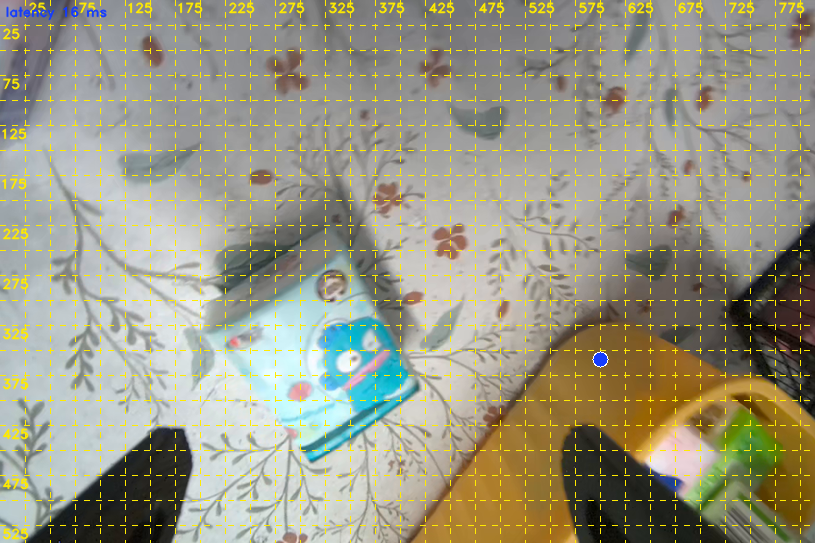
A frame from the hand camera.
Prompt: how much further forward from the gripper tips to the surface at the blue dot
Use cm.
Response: 7.6 cm

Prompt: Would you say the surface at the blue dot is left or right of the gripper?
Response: right

